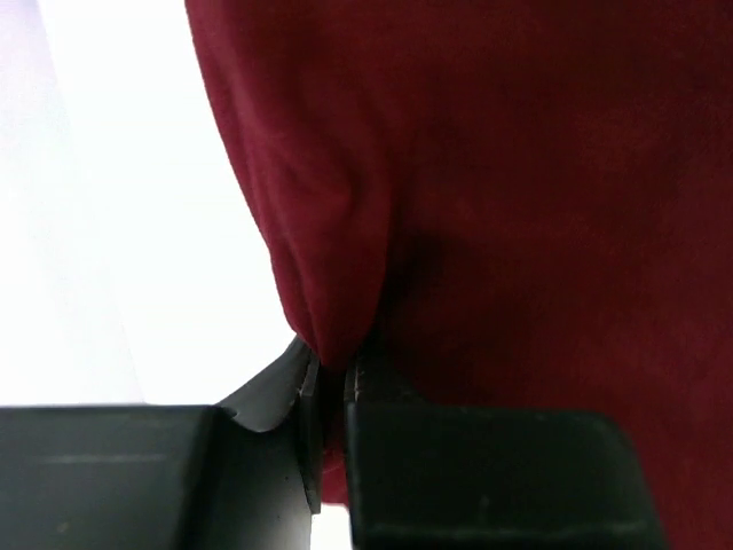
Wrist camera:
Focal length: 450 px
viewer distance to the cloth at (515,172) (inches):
3.6
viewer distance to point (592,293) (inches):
3.8
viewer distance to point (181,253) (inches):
7.3
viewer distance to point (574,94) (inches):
3.3
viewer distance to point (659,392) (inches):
3.9
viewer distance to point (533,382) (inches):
4.2
